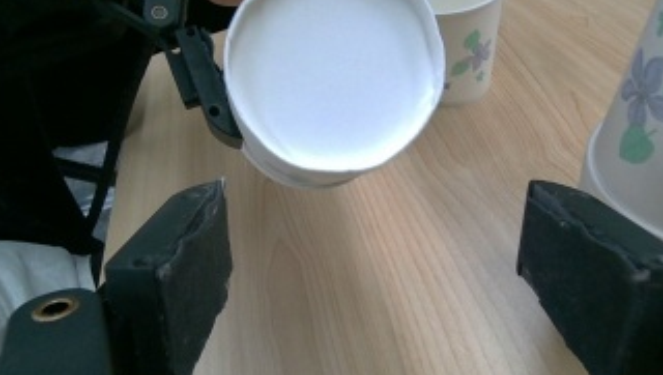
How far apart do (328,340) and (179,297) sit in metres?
0.178

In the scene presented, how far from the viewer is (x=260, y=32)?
0.367 feet

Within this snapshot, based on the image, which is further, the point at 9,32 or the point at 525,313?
the point at 9,32

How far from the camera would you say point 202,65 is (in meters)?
0.146

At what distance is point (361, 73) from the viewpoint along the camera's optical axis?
0.120 metres

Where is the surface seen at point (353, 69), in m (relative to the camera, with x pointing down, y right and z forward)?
(-0.031, 0.006, 0.119)

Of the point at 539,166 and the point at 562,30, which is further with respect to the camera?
the point at 562,30

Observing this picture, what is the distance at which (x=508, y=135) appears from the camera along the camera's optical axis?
30.2 cm

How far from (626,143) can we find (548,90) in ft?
0.689

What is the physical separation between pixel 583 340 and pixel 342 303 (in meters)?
0.179

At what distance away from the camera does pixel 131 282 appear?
0.216 feet

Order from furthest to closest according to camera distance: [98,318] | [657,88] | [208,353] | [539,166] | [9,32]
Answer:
[9,32] → [539,166] → [208,353] → [657,88] → [98,318]

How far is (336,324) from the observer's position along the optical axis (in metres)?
0.242

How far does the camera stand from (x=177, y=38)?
0.481ft

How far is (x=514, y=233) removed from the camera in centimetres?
25.2

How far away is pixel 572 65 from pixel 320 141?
291mm

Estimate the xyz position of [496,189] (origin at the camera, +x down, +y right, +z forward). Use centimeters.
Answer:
(0.1, 10.1, 27.4)

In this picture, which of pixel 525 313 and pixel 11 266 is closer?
pixel 525 313

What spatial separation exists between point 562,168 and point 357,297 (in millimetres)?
148

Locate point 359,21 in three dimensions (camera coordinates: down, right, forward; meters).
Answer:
(-0.042, 0.007, 0.115)

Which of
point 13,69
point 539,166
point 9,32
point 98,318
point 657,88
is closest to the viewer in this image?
point 98,318

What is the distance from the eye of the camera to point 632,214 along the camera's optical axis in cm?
13.7
